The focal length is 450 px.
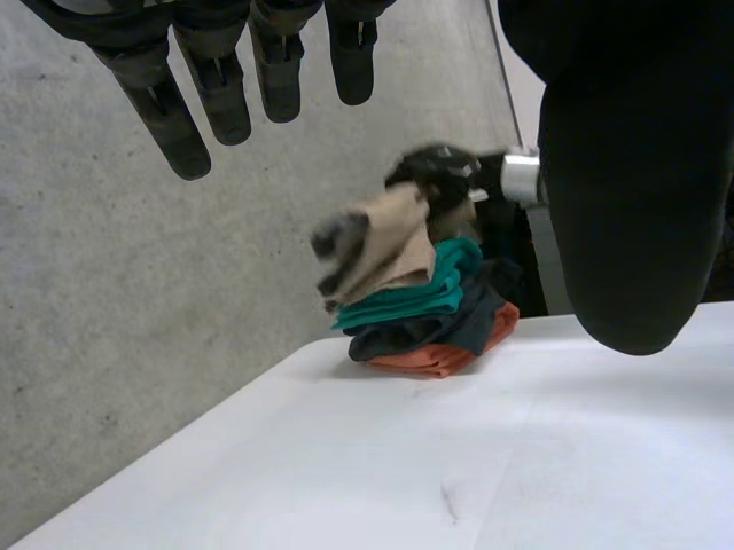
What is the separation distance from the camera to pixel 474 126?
6.678ft

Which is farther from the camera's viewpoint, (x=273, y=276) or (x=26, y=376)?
(x=273, y=276)

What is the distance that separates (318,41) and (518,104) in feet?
5.08

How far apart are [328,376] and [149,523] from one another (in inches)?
13.02

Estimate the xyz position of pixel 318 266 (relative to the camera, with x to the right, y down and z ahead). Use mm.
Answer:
(-117, -29, 1057)

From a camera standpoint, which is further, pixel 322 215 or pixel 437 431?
pixel 322 215

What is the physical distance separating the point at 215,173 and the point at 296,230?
0.23m

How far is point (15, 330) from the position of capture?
569 mm

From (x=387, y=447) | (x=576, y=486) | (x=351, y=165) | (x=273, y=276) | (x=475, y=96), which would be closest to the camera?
(x=576, y=486)

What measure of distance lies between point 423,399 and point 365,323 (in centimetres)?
13.8

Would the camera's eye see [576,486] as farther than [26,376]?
No

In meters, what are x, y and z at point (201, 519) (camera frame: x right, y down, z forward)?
(-0.172, 0.248, 0.460)

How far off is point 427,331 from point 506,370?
112 millimetres

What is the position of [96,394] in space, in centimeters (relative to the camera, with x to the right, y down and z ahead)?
(-38.6, 16.5, 63.5)

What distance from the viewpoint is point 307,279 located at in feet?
3.35

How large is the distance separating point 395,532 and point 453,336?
0.876 feet

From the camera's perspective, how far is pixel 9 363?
22.02 inches

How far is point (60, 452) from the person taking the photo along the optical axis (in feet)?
1.94

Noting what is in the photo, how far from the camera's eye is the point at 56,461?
23.05 inches

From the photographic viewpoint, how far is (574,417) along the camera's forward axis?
43.9cm

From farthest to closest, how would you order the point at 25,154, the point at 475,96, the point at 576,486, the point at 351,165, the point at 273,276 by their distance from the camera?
the point at 475,96, the point at 351,165, the point at 273,276, the point at 25,154, the point at 576,486

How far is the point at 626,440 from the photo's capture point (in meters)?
0.39

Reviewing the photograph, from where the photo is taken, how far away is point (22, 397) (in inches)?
22.26
